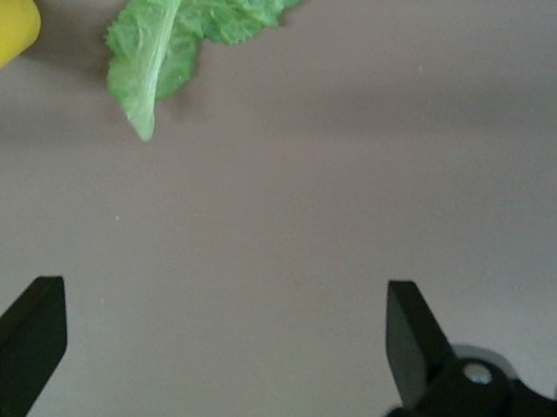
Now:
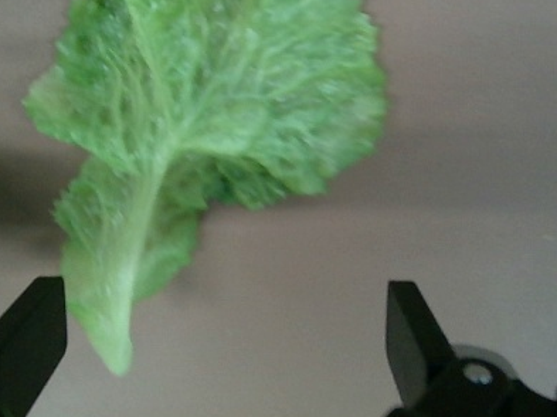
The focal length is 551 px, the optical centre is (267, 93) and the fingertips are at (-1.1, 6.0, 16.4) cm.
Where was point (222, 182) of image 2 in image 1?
[212, 24]
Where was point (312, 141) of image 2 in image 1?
out of view
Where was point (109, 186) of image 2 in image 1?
[144, 15]
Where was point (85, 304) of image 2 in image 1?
[127, 90]
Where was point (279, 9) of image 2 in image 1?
out of view
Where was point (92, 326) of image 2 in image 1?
[130, 107]
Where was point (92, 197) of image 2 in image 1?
[133, 22]
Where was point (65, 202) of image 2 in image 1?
[115, 27]
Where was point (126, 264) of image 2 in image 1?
[154, 63]
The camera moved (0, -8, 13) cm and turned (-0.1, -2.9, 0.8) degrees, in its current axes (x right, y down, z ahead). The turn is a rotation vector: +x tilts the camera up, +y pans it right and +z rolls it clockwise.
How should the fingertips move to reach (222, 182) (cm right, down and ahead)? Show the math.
Match in image 1: (212, 24)
Lens distortion: small
With the camera's turn undone = (212, 24) rotated by (0.1, 2.9, -0.8) degrees = (239, 24)
Shift in y = 24 - 182 = -158 px
Pixels from centre = 24 - 93 = -69 px
Depth = (focal length * move down - pixels from centre * move ahead) / shift = (551 * (-8) - (-69) * 13) / (-158) = (-4408 - (-897)) / (-158) = -3511 / (-158) = 22.2 cm
Right of the camera = (x - centre x) * depth / focal length = (222 - 267) * 22.2 / 551 = -1.8 cm
Down from the camera = (y - centre y) * depth / focal length = (182 - 93) * 22.2 / 551 = 3.6 cm
From the fingertips = (right, down, depth) - fingertips = (-1.8, 3.6, 22.2) - (-1.1, 6.0, 16.4) = (-0.7, -2.4, 5.8) cm
Between the fingers? no
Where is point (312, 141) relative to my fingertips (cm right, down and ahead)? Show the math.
Match in image 1: out of view, so can't triangulate
Depth ≈ 20.0 cm
Right of the camera = (x - centre x) * depth / focal length = (312 - 267) * 20.0 / 551 = 1.6 cm
Down from the camera = (y - centre y) * depth / focal length = (141 - 93) * 20.0 / 551 = 1.7 cm
From the fingertips = (right, down, depth) - fingertips = (1.6, 1.7, 20.0) - (-1.1, 6.0, 16.4) = (2.7, -4.3, 3.6) cm
Between the fingers? no
